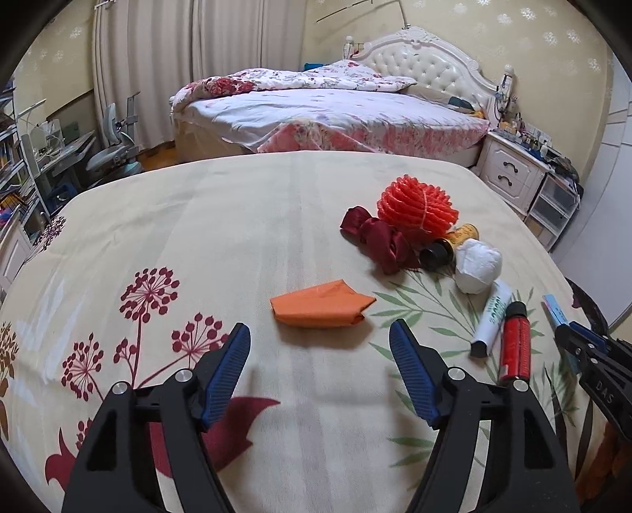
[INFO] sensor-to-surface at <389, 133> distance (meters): 0.68
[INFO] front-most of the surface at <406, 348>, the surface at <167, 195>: surface at <406, 348>
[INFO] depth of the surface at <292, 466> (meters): 0.09
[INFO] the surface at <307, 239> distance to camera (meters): 0.20
